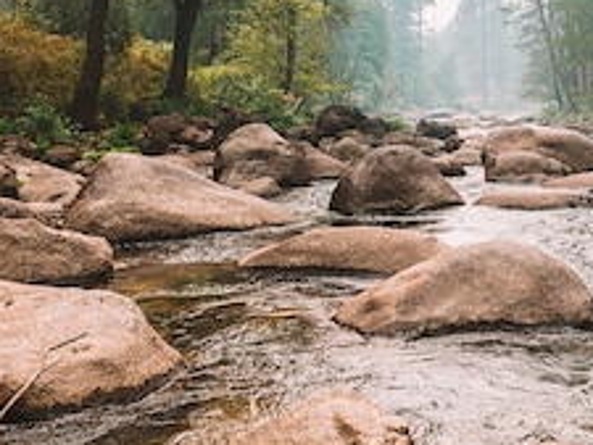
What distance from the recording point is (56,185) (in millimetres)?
10933

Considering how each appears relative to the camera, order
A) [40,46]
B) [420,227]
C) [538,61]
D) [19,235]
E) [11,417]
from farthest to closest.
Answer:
[538,61] → [40,46] → [420,227] → [19,235] → [11,417]

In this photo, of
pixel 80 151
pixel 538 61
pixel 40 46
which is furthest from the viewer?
pixel 538 61

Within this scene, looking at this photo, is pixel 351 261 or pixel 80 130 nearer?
pixel 351 261

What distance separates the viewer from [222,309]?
5776 mm

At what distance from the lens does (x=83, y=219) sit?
8491 mm

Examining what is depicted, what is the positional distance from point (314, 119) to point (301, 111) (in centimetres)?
177

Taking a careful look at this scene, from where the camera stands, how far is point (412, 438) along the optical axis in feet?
11.3

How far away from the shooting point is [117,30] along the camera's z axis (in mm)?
20342

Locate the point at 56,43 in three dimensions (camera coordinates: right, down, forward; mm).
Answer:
(-4906, -3837, 17715)

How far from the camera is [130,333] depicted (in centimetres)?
453

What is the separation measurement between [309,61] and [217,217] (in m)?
19.4

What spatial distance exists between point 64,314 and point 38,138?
427 inches

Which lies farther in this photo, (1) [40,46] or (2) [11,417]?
(1) [40,46]

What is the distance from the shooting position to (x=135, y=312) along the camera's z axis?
15.6ft

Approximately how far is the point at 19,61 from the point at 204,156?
4.53 metres

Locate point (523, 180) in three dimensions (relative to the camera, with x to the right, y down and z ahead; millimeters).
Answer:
(3795, -679, 13034)

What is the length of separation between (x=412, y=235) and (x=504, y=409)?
10.6 feet

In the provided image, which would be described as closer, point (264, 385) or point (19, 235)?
point (264, 385)

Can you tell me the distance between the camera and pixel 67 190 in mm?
10773

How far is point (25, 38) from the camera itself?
17.0 m

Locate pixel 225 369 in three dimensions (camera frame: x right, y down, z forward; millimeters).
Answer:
(-336, 751, 4545)

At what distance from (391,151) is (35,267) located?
5272 millimetres
